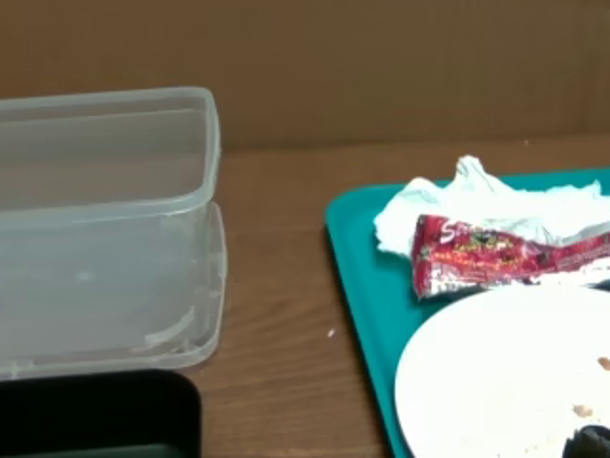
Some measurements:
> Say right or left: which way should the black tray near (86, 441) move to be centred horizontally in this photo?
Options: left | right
right
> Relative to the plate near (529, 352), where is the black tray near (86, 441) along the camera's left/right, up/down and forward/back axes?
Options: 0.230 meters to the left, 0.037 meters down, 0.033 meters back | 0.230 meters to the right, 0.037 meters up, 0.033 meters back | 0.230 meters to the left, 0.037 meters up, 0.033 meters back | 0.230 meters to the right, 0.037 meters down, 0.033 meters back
0.230 meters to the left, 0.037 meters down, 0.033 meters back
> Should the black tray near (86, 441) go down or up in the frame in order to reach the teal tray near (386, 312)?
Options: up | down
up
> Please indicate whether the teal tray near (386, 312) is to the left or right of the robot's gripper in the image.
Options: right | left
right
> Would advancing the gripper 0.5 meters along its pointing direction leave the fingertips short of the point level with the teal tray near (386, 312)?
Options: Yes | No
No
